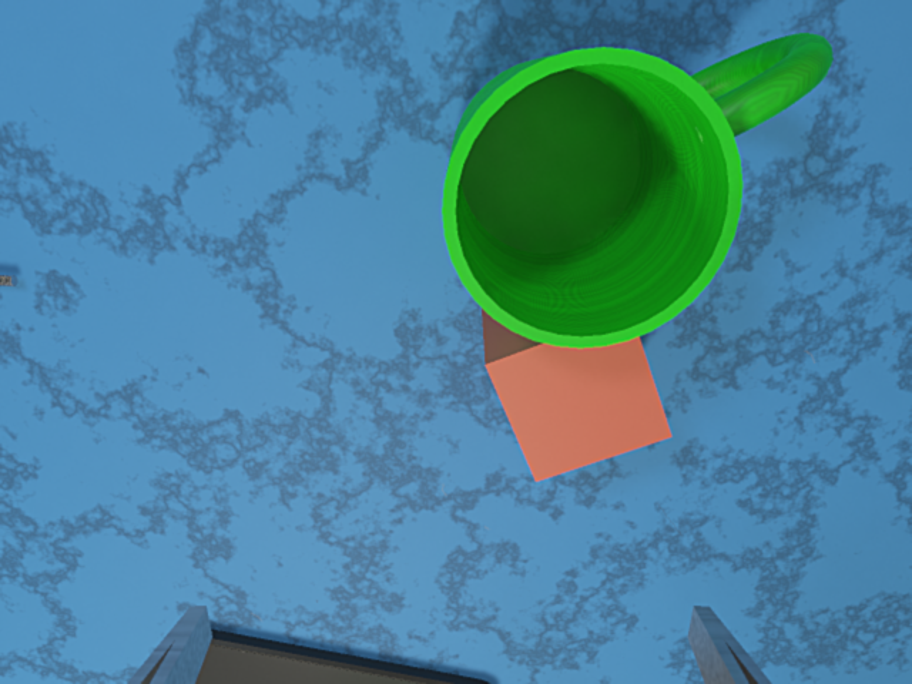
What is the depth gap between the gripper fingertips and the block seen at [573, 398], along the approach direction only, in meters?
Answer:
Approx. 0.084 m
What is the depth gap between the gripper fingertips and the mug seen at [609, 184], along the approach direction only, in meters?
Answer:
Approx. 0.132 m
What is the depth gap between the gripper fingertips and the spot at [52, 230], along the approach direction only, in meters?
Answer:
Approx. 0.140 m
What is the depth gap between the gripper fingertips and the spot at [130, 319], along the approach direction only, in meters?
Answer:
Approx. 0.140 m
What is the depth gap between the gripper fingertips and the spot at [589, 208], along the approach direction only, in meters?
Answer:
Approx. 0.132 m
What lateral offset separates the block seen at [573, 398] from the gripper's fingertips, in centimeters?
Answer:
3.7 cm to the right
